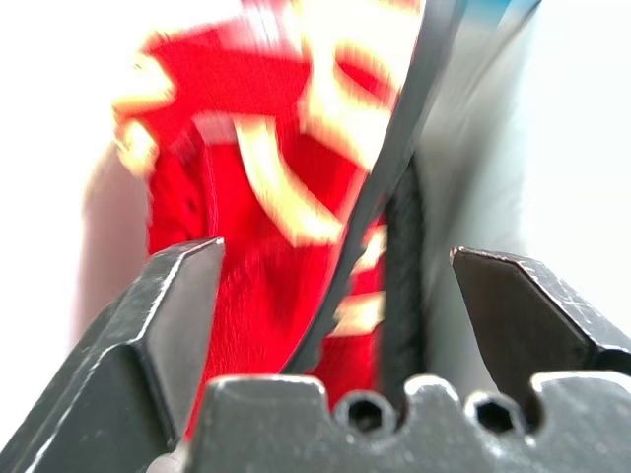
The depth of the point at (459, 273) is 103 millimeters.
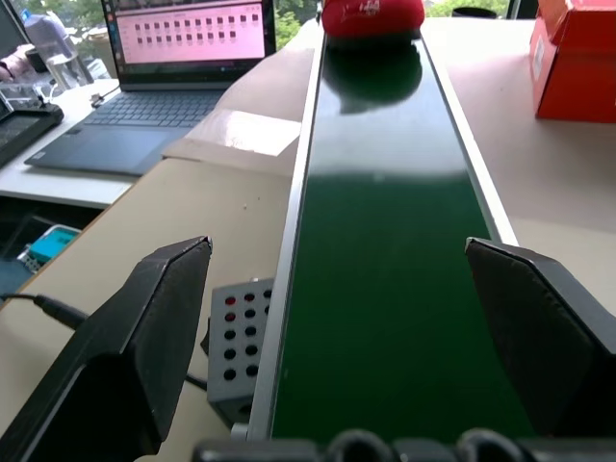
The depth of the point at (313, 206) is 169 millimeters.
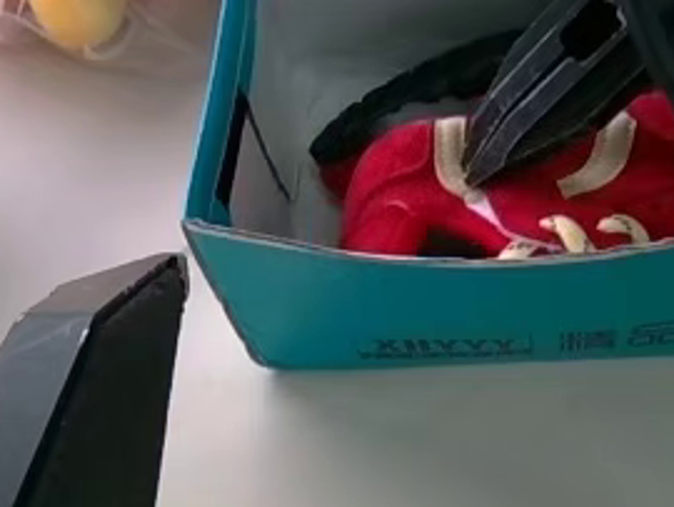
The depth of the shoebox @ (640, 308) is 256 millimeters.
